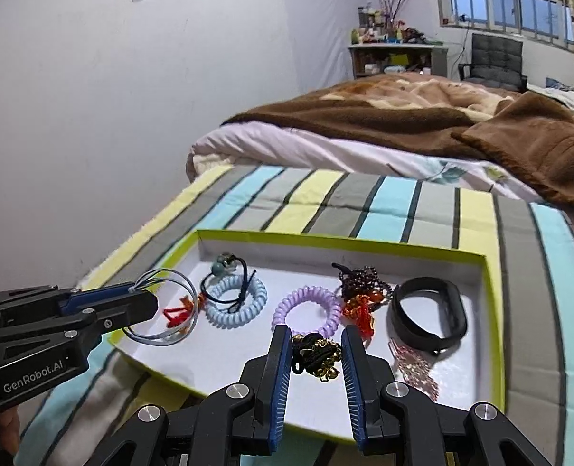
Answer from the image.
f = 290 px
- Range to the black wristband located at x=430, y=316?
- 196 mm.
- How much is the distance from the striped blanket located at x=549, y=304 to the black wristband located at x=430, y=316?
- 117 mm.
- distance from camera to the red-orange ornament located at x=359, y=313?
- 190 mm.
